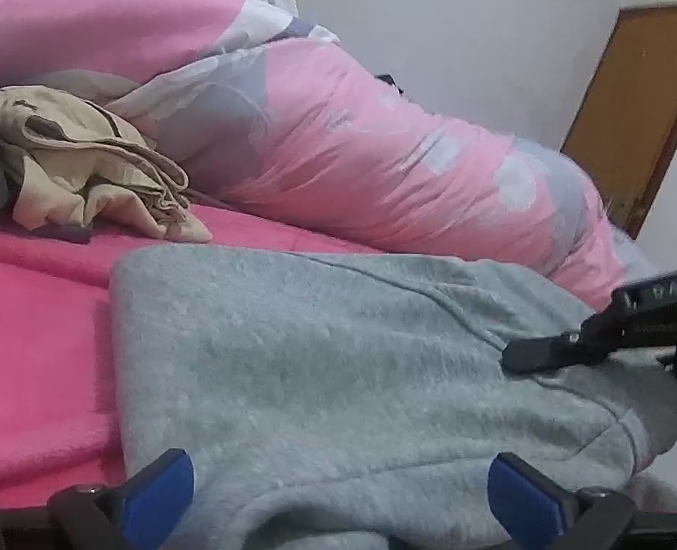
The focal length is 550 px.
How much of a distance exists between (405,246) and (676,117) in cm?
194.6

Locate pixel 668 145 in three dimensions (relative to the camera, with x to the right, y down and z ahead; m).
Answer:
(1.395, -0.583, 2.011)

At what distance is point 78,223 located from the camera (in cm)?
39.1

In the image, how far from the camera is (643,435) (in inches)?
7.88

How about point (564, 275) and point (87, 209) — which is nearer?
point (87, 209)

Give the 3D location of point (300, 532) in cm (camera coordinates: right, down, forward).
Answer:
(-1.0, 6.4, 12.7)

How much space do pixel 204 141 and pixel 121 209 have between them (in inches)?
7.62

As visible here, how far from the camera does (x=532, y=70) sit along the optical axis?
2.635 metres

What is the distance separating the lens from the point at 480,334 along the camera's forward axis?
9.50 inches

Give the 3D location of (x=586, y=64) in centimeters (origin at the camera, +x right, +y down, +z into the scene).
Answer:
(133.8, -117.4, 265.2)

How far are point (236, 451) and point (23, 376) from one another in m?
0.113

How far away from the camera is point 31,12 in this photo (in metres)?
0.494

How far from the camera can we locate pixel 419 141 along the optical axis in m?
0.728

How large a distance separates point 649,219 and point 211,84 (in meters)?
2.048

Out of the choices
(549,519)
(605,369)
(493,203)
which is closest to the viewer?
(549,519)

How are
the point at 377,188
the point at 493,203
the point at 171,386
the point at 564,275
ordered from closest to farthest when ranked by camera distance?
the point at 171,386 < the point at 377,188 < the point at 493,203 < the point at 564,275

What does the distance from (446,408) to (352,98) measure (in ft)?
1.850

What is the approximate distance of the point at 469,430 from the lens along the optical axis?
0.186 m

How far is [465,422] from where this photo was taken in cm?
18.6

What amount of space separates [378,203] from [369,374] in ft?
1.705

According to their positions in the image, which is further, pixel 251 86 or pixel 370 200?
pixel 370 200

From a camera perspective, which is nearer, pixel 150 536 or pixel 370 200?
pixel 150 536

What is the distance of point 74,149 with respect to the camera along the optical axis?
0.387m
